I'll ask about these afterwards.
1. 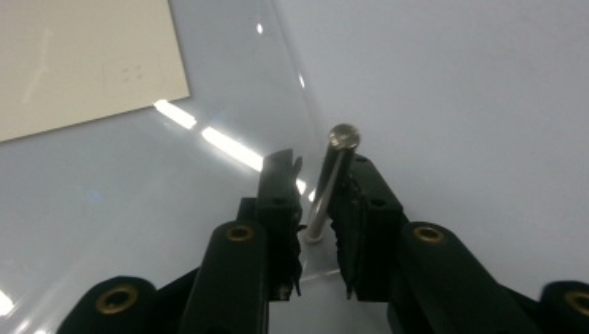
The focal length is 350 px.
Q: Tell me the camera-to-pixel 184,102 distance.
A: 15.8cm
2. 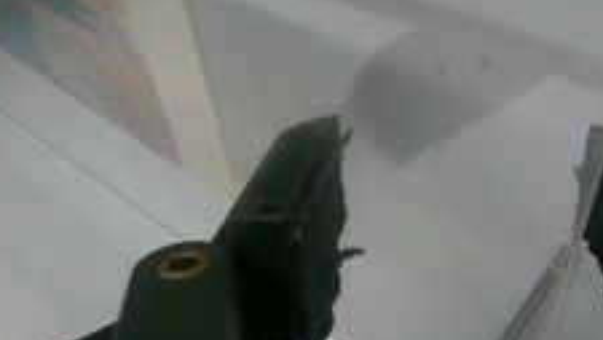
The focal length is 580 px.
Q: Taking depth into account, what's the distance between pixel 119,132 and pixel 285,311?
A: 21.2cm
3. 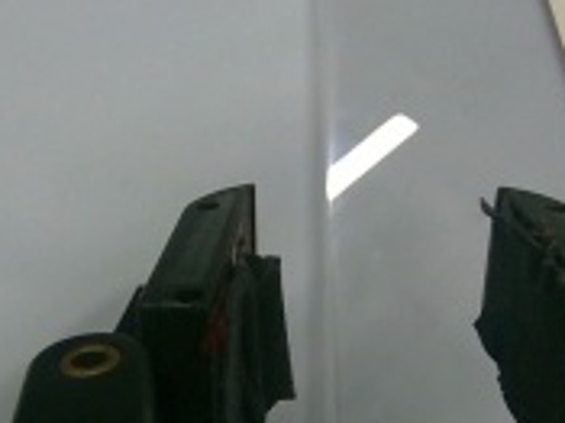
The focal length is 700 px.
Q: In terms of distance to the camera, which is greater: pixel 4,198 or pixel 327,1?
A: Pixel 327,1
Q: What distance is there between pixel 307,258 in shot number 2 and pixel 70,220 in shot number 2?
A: 19.5cm
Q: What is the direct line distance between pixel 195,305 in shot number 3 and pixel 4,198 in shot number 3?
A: 11.8cm
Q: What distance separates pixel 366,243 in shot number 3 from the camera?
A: 17.0cm
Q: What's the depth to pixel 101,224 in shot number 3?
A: 17.3cm
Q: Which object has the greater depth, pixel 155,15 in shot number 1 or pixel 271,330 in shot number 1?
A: Pixel 155,15 in shot number 1
